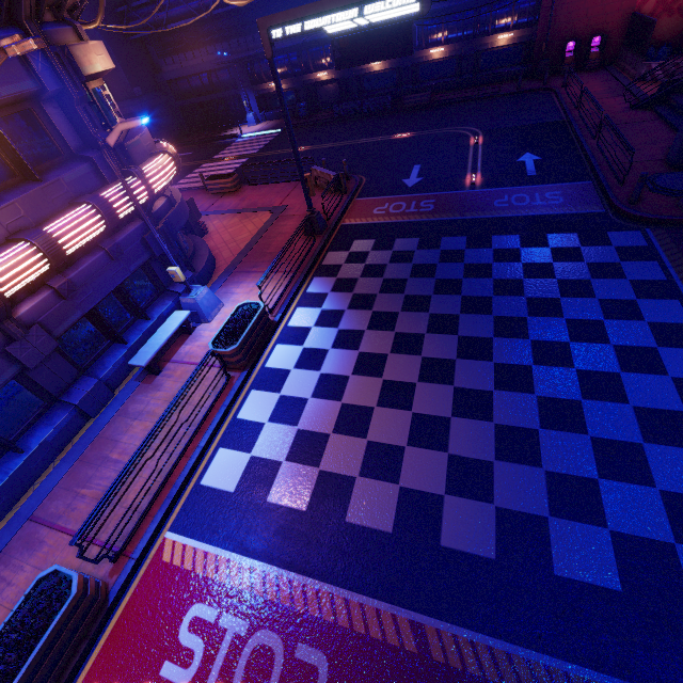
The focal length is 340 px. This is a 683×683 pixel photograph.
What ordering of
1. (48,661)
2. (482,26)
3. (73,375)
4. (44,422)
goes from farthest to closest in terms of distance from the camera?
1. (482,26)
2. (73,375)
3. (44,422)
4. (48,661)

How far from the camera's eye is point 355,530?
22.0 ft

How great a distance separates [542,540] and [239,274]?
42.5ft

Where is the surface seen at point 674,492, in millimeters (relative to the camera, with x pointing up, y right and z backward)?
(-2710, 5985, -6129)

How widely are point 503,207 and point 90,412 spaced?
1657 cm

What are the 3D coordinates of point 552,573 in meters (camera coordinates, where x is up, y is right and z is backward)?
(-3.86, 3.50, -5.67)

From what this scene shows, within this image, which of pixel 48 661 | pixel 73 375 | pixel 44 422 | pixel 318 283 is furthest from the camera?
pixel 318 283

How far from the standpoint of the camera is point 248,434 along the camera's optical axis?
878 cm

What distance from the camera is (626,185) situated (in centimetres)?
1327

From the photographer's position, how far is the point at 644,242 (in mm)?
11008

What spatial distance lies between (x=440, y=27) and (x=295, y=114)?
1461cm

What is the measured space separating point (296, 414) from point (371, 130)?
82.6 ft

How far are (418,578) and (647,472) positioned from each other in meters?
4.75

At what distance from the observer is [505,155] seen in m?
18.0

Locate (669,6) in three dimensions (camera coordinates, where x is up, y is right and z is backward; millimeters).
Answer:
(22410, 21981, -22875)

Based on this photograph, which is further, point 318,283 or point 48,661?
point 318,283

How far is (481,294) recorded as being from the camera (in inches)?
425

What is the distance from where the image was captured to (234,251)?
52.0ft

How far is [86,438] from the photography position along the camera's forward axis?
9.49 meters

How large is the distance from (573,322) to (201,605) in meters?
10.8

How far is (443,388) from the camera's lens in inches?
339

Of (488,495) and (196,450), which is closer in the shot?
(488,495)

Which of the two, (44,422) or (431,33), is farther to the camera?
(431,33)
